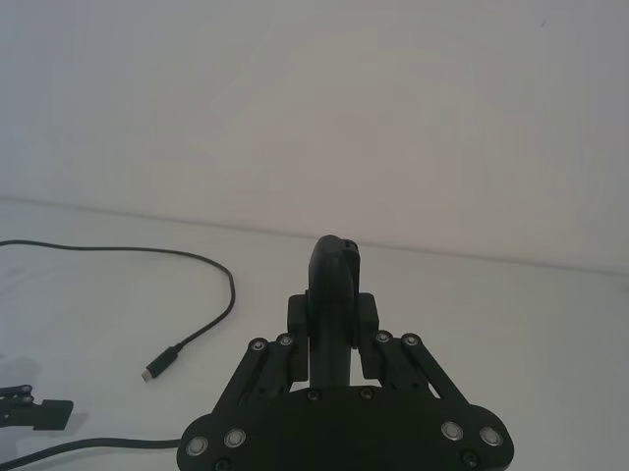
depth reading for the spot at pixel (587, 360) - 14.5 inches.
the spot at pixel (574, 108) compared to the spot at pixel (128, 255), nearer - The spot at pixel (574, 108).
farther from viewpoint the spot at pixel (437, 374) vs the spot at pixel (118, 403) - The spot at pixel (118, 403).
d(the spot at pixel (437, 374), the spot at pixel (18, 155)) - 31.2 inches.
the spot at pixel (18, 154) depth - 26.1 inches.
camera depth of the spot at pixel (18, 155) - 26.1 inches.
